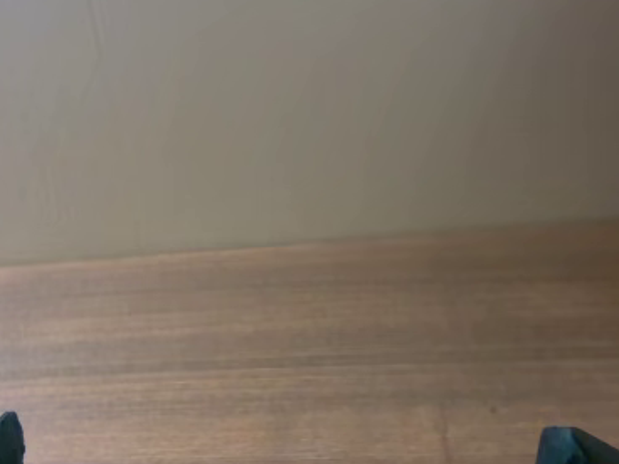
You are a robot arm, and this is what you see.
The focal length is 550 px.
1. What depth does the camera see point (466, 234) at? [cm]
61.9 cm
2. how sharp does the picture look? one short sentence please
it's a bit soft and blurry overall.
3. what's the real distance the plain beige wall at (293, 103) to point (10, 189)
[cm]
34.1 cm
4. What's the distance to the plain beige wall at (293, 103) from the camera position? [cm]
57.3 cm
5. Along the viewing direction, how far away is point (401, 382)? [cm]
39.6 cm
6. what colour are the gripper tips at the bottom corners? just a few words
dark, blackish teal
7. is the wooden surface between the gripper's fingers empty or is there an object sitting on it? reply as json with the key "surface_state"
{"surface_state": "empty"}
